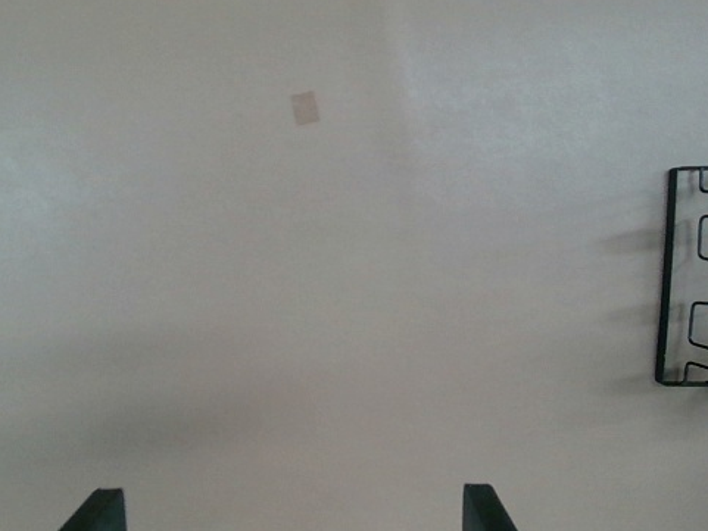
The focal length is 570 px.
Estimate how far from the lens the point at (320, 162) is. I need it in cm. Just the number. 57.0
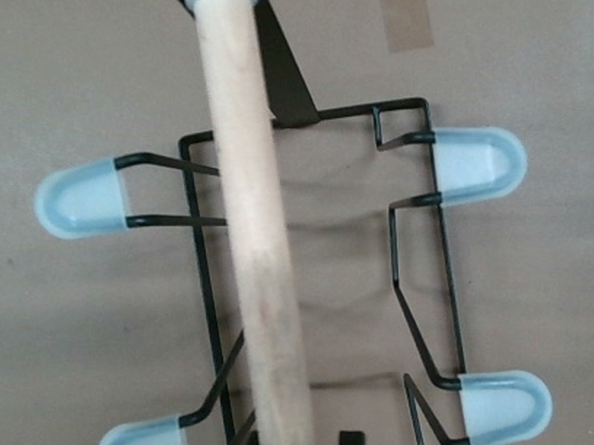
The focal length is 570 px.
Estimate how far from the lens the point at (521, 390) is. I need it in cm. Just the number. 14.9
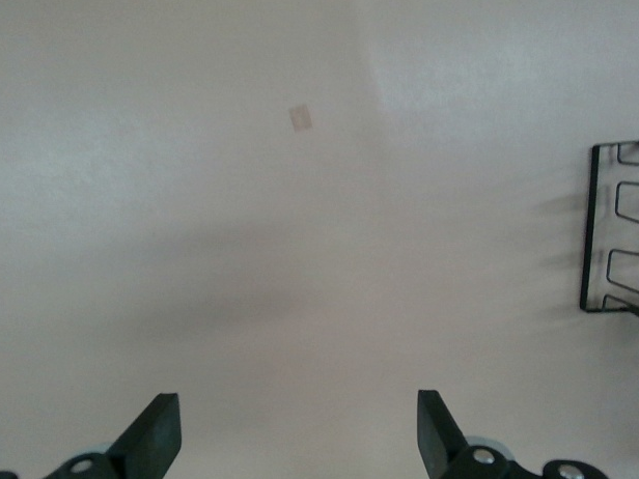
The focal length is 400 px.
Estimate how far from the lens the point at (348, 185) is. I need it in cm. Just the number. 52.8
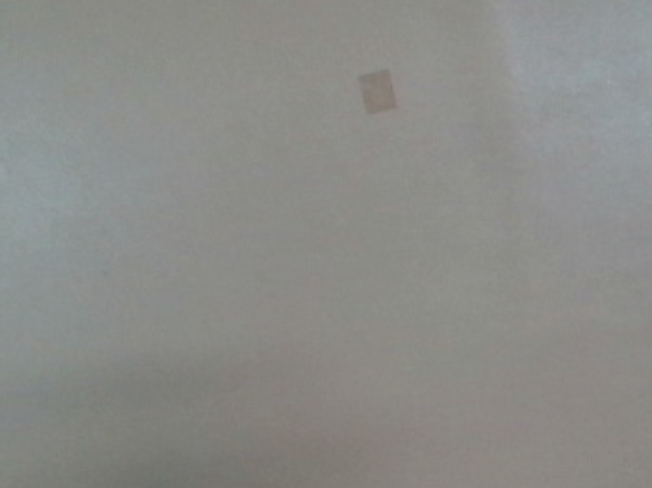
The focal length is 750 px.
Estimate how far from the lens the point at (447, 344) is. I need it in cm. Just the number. 57.6
